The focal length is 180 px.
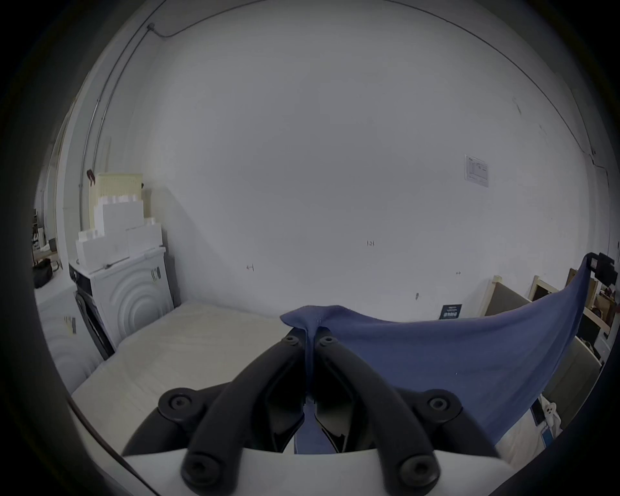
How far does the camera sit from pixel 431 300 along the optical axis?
0.926 m

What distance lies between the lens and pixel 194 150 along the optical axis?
2.908 ft

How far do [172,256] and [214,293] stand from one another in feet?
1.415

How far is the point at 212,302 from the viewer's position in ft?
3.596

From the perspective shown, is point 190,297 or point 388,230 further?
point 190,297

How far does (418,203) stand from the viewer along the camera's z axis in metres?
0.825

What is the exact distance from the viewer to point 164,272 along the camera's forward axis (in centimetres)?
93.2

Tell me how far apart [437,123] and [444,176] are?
0.313 m

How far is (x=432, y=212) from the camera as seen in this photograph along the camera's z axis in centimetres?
82.3

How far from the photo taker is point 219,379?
0.506 metres

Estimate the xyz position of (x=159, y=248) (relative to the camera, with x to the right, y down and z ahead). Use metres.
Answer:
(-0.944, 0.001, 0.893)

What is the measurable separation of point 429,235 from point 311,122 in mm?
863

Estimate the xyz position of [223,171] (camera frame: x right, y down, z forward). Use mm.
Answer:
(-490, -433, 901)

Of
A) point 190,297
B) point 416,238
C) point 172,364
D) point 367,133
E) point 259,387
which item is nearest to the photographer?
point 259,387

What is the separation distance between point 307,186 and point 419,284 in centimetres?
82.0

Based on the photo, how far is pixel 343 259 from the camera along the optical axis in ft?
3.059

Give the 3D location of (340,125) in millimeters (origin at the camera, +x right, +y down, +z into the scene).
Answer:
(153, -621, 781)

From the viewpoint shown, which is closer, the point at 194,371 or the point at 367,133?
the point at 194,371

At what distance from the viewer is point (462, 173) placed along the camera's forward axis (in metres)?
0.744

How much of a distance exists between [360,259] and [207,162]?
3.386 ft

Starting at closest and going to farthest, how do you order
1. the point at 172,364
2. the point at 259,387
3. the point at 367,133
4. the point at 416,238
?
1. the point at 259,387
2. the point at 172,364
3. the point at 367,133
4. the point at 416,238

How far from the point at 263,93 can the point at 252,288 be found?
1149mm

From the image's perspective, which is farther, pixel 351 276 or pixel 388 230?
pixel 351 276
